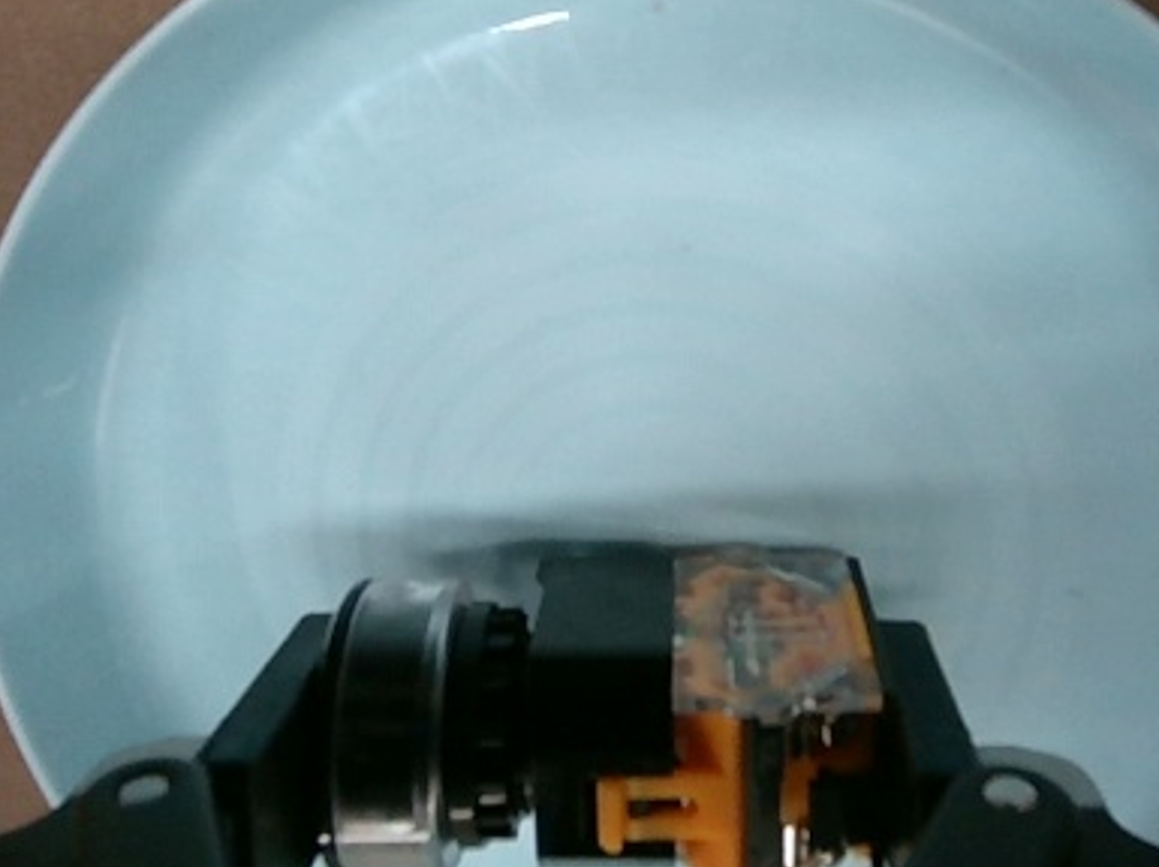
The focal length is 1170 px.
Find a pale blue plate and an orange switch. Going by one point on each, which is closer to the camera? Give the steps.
Pale blue plate: at (702, 227), depth ≈ 14.5 cm
Orange switch: at (736, 705), depth ≈ 12.4 cm
Comparison: 12.4 < 14.5
Answer: orange switch
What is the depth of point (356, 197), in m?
0.15
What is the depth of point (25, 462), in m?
0.16
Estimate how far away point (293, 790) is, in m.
0.13
